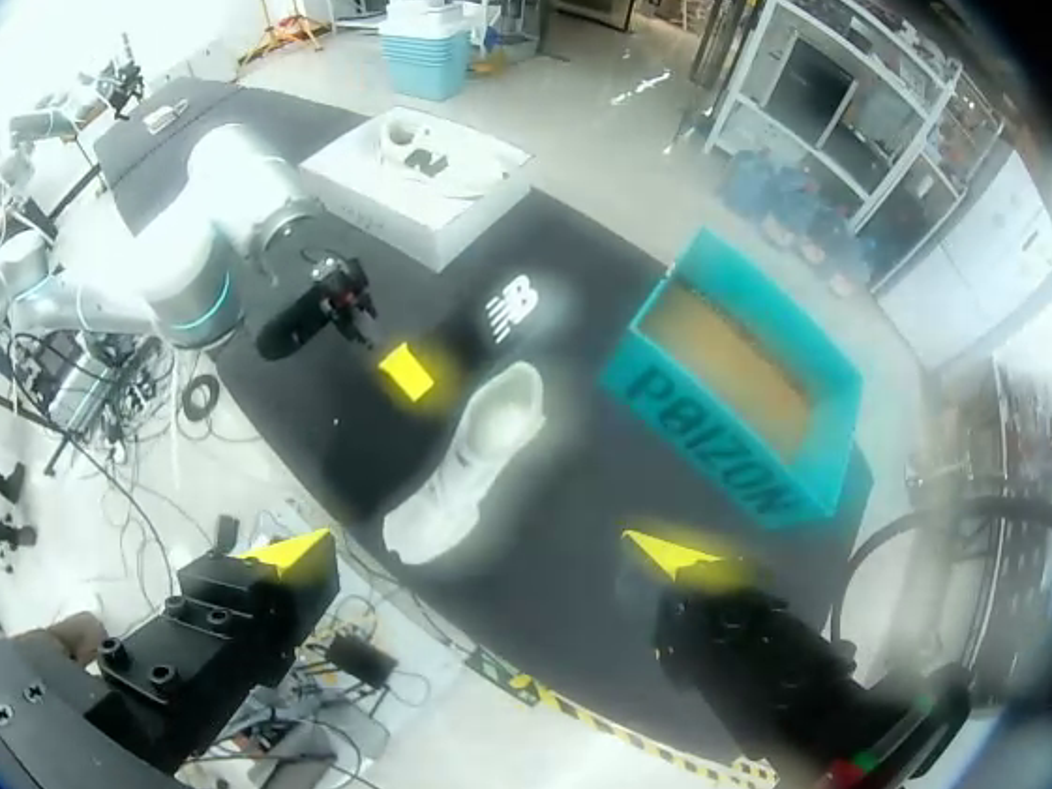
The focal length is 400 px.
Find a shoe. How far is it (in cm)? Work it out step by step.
Position in the image: (501, 422)
Edge pixels: (401, 561), (537, 372)
Size in pixels = sqrt((537 - 401)**2 + (561 - 372)**2) = 233 px
Actual size ~ 28.1 cm
Depth = focal length * actual size / size in pixels = 400 * 28.1 / 233 = 48.2 cm
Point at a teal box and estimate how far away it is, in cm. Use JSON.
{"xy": [792, 491], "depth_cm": 40.1}
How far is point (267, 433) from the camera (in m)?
0.547
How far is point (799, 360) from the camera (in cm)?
55.1
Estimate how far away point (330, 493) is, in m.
0.520
